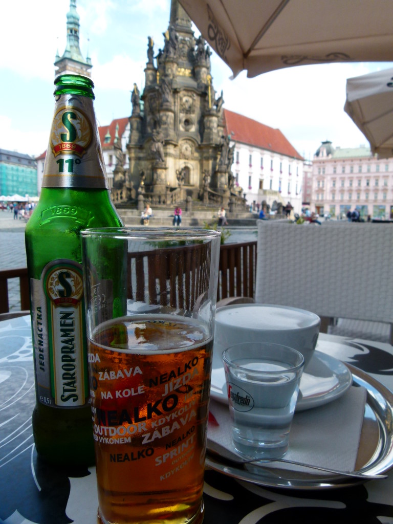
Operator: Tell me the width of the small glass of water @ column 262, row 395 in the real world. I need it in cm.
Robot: About 4.3 cm
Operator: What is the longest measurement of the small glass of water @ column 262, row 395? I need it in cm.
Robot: About 7.2 cm
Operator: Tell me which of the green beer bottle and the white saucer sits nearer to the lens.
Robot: The green beer bottle
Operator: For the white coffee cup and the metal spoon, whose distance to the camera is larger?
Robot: The white coffee cup
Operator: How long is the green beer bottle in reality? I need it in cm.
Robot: About 25.4 cm
